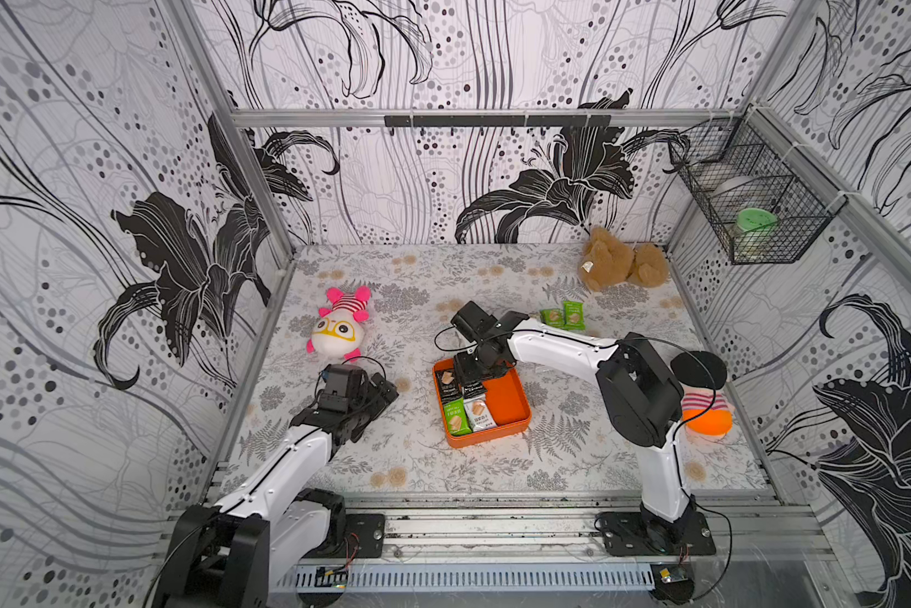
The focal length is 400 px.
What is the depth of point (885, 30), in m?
0.65
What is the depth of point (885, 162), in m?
0.65
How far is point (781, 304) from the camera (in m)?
0.86
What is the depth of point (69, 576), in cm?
58.7
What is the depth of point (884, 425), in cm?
64.1
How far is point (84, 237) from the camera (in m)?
0.59
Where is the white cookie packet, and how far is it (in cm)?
(481, 418), 87.1 cm
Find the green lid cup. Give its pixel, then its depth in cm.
(753, 230), 73.0 cm
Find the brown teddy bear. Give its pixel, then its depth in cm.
(608, 263), 106.9 cm
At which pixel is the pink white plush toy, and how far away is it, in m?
(338, 330), 0.960 m
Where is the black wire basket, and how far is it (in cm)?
(765, 206), 83.1 cm
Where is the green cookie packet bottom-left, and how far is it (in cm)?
(457, 418), 87.0 cm
